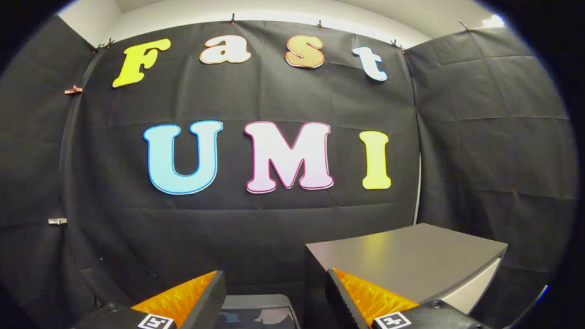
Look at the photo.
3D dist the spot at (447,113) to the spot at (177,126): 51 inches.
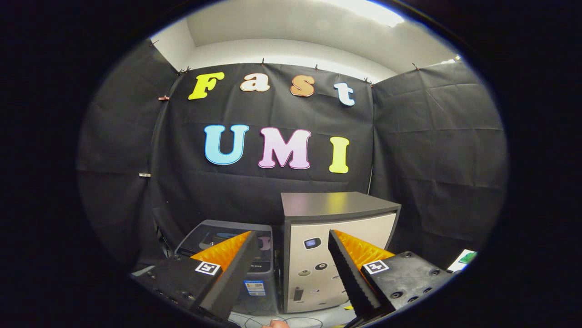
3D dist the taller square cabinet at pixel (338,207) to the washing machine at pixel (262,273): 15 inches.
